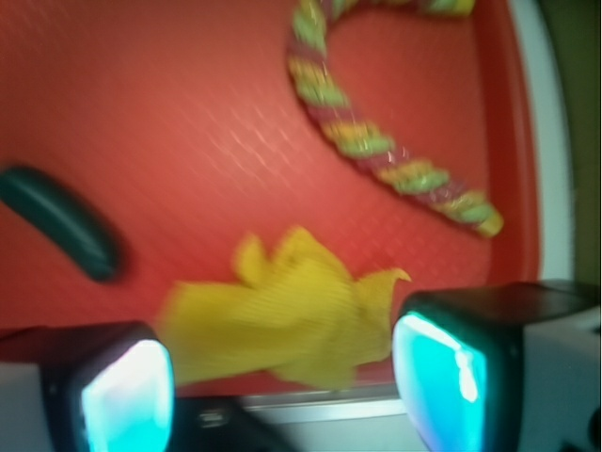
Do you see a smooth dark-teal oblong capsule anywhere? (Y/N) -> Y
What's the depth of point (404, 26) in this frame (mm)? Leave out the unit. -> 179
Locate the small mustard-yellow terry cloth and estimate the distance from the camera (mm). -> (281, 320), 166 mm
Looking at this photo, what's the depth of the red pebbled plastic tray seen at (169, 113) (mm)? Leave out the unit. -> 168
